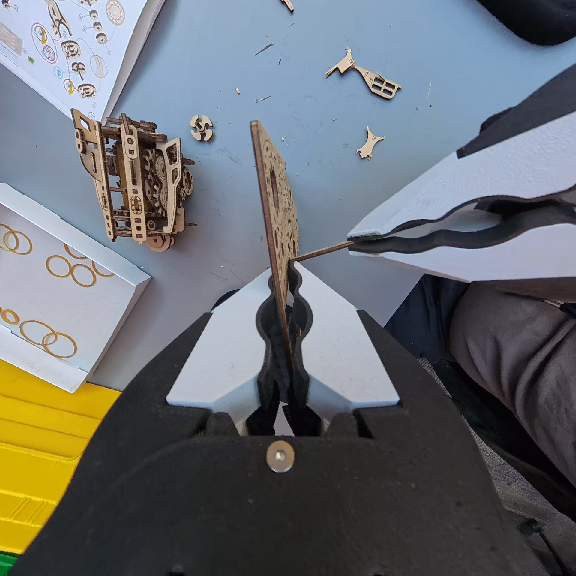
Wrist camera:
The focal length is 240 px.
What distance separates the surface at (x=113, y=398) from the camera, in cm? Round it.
33 cm.

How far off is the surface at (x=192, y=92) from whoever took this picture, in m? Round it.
0.22 m.

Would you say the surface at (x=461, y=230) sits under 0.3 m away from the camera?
Yep.

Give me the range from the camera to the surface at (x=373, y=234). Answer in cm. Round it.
14 cm.

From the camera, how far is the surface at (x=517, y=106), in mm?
86 mm.

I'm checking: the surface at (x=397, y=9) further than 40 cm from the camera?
Nope.

